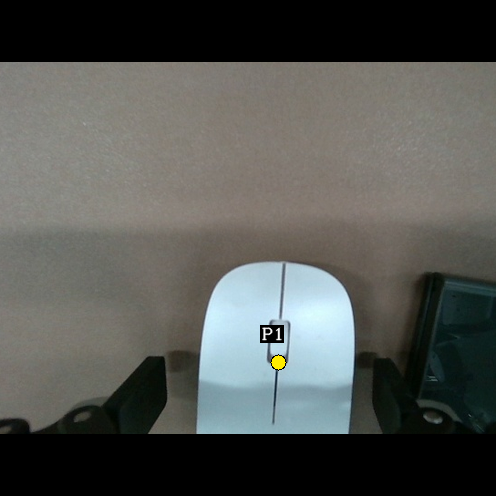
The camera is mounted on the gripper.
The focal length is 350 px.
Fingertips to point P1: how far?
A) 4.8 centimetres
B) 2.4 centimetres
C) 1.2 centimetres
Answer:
A
